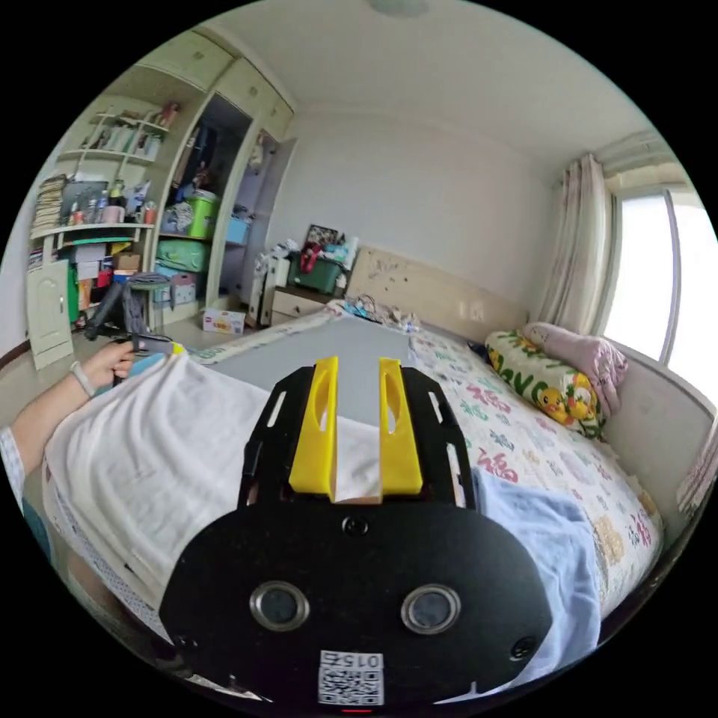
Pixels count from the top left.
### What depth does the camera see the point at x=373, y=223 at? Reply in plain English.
From where the picture was taken, the point at x=373, y=223 is about 88.1 inches away.

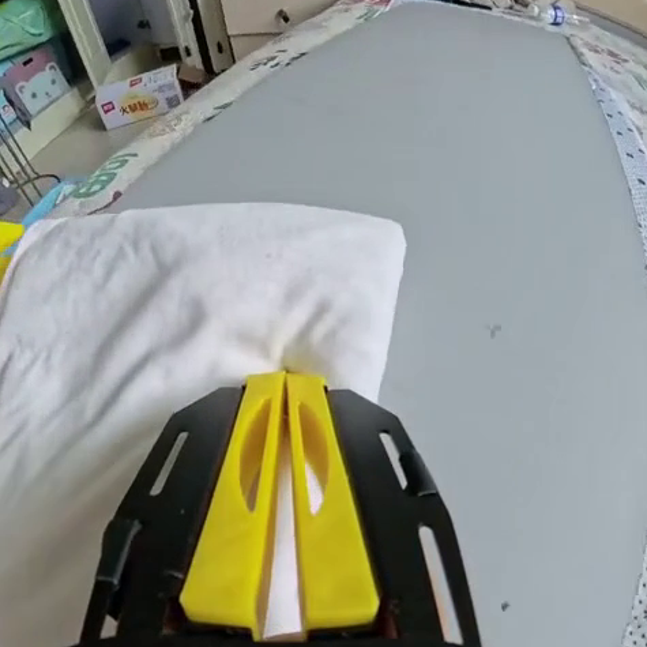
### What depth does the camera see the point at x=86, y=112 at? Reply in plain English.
From where the picture was taken, the point at x=86, y=112 is about 76.3 inches away.

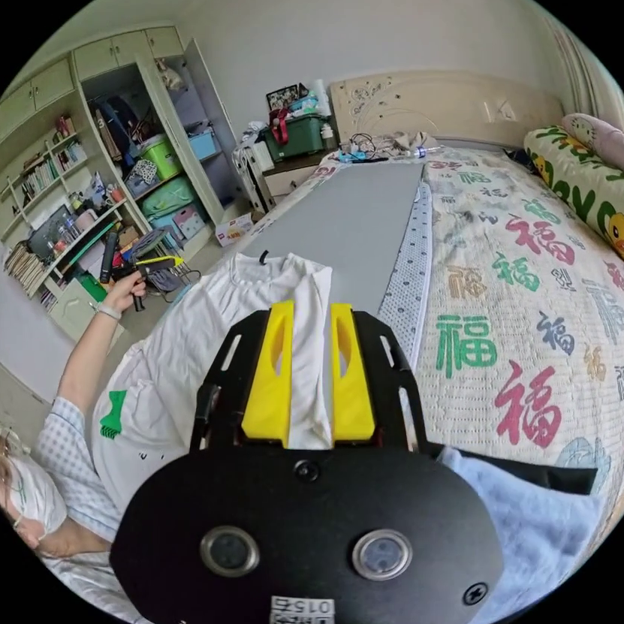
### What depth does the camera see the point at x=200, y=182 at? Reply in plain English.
From where the picture was taken, the point at x=200, y=182 is about 79.3 inches away.

